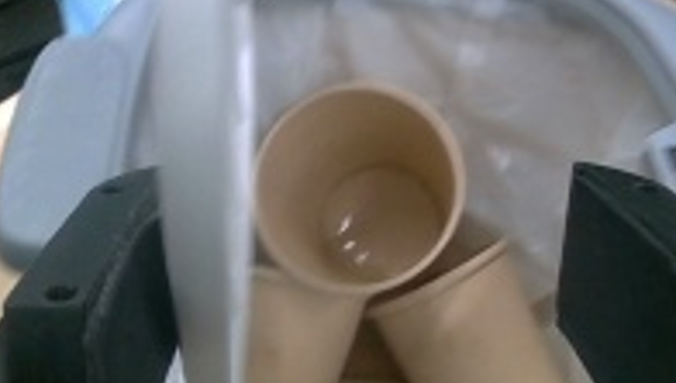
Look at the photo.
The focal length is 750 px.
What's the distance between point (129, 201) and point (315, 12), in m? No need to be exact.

around 0.20 metres

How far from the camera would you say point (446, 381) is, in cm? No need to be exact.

around 29 centimetres

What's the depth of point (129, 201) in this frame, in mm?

around 91 millimetres

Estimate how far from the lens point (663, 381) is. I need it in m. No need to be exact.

around 0.08 metres

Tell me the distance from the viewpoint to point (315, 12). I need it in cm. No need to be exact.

around 28 centimetres

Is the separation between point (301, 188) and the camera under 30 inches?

yes

